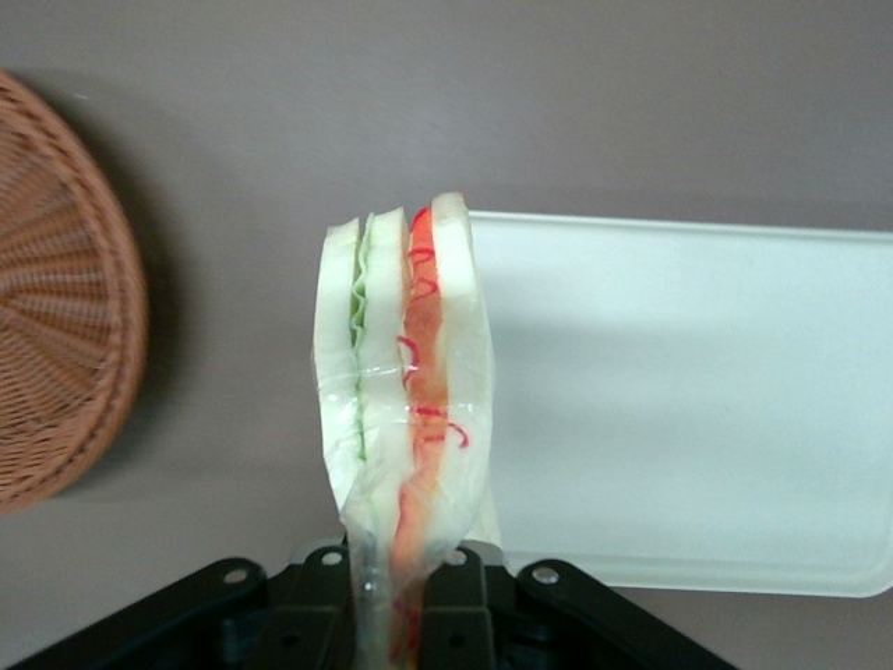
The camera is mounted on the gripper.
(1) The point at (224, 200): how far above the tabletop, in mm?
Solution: The point at (224, 200) is 0 mm above the tabletop.
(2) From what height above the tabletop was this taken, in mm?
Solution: The lens's height over the tabletop is 364 mm.
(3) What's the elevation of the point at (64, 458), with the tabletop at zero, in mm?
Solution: Relative to the tabletop, the height of the point at (64, 458) is 53 mm.
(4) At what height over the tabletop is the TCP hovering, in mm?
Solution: To bring its tips level with the tabletop, the hand must descend 215 mm.
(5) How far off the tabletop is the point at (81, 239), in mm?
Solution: Relative to the tabletop, the height of the point at (81, 239) is 15 mm.
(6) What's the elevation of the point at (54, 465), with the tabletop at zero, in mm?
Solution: The point at (54, 465) is 50 mm above the tabletop.
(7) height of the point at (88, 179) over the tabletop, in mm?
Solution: The point at (88, 179) is 61 mm above the tabletop.
